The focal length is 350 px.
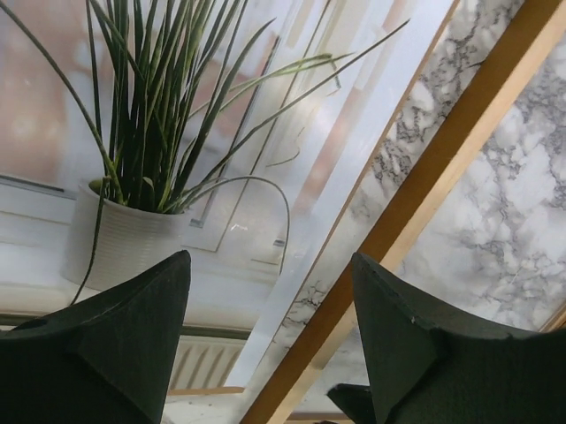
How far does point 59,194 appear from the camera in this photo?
13.5 centimetres

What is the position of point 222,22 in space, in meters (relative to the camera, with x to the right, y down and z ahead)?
(-0.024, -0.072, 0.128)

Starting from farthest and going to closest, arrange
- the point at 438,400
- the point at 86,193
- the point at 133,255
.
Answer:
the point at 133,255 > the point at 86,193 > the point at 438,400

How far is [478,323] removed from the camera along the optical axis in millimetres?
73

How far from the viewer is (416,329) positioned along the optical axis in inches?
3.00

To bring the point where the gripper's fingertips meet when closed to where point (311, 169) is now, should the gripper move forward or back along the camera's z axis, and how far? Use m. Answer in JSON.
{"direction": "forward", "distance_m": 0.027}

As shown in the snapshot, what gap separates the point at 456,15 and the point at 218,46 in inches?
4.73

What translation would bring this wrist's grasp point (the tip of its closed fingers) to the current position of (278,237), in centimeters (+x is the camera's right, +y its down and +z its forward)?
(0.2, -0.7, 4.0)

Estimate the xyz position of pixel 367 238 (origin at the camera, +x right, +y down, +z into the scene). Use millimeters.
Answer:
(50, 14, 214)

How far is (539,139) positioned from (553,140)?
1.5 centimetres

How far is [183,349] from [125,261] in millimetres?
70

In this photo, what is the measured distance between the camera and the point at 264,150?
16.0 cm

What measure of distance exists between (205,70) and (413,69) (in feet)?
0.342

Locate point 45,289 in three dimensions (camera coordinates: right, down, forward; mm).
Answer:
(-106, 32, 151)

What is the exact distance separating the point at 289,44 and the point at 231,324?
15.3cm

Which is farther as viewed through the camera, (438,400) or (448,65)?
(448,65)

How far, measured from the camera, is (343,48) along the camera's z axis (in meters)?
0.151

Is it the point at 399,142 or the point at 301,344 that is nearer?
the point at 399,142

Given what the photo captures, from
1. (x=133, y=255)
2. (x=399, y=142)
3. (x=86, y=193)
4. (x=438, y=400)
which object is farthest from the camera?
(x=399, y=142)

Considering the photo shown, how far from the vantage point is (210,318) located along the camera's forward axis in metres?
0.196

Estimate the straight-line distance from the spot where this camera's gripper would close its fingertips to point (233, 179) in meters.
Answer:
0.042

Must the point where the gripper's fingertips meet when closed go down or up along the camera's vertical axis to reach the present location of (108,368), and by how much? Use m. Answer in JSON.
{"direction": "down", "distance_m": 0.017}

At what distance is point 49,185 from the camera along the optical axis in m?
0.132

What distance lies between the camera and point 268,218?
0.593 feet

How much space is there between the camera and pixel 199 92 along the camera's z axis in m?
0.137

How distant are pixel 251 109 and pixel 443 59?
106 mm

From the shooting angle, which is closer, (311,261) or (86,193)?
(86,193)
